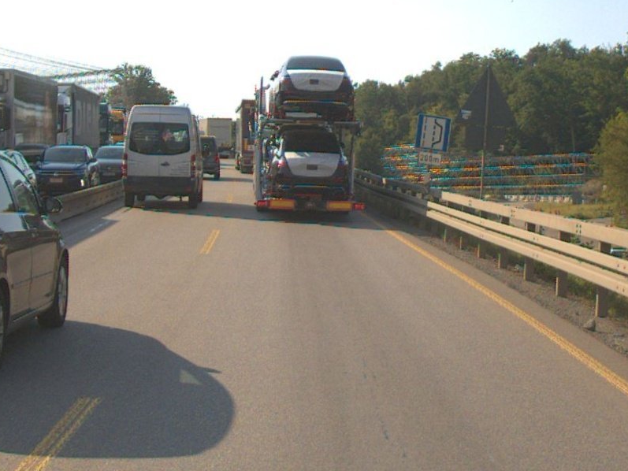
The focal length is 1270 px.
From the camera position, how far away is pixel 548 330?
11765 mm

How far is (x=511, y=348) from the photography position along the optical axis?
10723 mm

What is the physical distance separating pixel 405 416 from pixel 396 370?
5.69 ft

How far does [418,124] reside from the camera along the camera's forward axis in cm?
3155

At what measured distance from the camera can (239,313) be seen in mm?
12831

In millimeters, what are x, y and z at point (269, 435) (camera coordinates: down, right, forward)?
(1068, -246, 7224)

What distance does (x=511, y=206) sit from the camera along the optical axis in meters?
18.9

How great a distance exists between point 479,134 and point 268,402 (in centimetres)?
1595

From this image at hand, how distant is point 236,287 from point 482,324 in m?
4.05

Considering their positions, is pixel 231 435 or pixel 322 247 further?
pixel 322 247

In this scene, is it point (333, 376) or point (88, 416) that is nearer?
point (88, 416)

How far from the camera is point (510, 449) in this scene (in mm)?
6880

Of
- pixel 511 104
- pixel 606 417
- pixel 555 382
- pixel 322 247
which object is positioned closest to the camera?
pixel 606 417

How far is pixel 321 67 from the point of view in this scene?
28.8 metres

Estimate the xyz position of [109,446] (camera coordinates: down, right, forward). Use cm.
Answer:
(107, -108, 687)

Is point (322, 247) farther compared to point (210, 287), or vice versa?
point (322, 247)

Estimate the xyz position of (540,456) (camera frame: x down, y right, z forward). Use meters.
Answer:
(1.11, 1.20, 6.77)

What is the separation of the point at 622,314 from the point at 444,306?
2.01m

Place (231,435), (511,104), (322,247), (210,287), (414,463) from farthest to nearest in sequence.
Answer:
(511,104), (322,247), (210,287), (231,435), (414,463)

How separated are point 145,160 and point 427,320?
833 inches

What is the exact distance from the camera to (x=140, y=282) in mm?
15557

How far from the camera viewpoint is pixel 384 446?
23.2 feet

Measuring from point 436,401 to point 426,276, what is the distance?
8.83 meters
